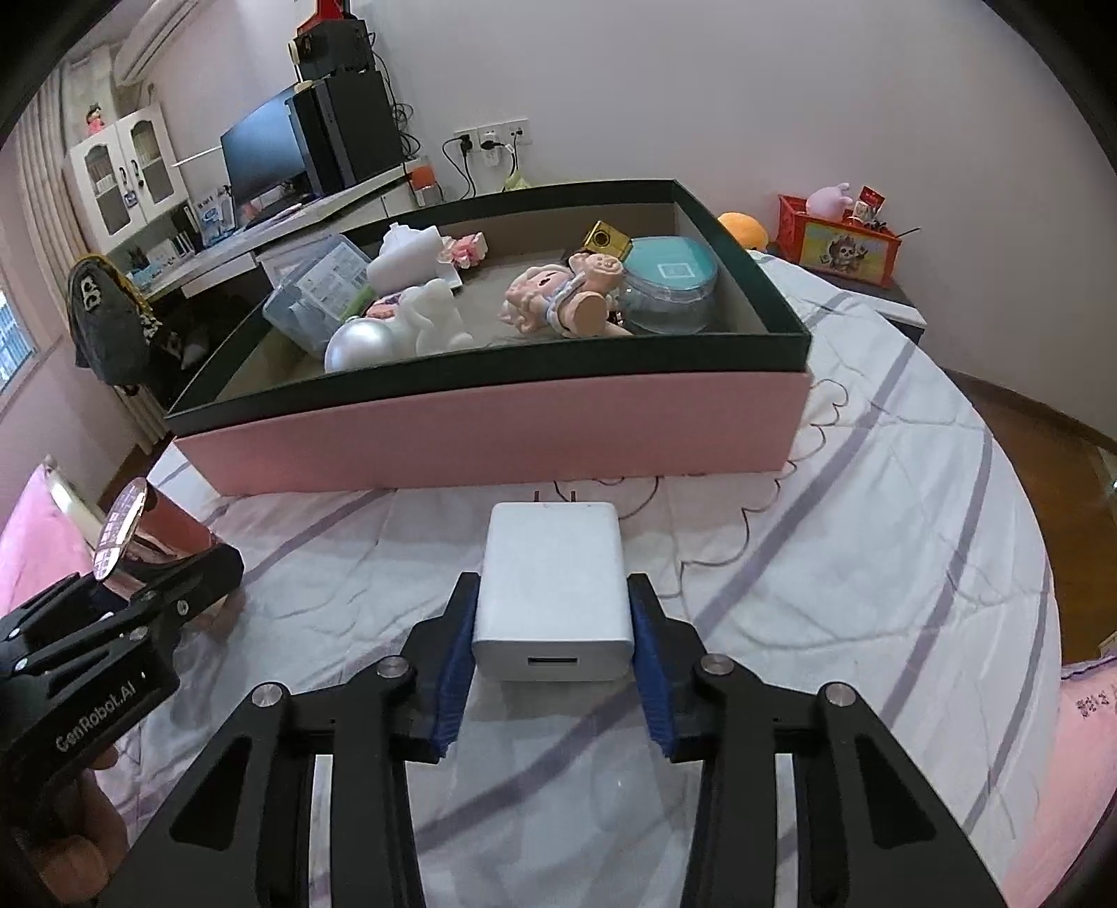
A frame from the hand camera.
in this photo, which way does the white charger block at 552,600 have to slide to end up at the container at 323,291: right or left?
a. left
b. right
a
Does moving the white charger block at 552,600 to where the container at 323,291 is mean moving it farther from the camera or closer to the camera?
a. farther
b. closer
a
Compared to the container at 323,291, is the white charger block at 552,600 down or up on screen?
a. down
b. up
a
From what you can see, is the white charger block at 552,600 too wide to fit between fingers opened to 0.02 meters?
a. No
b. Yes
b
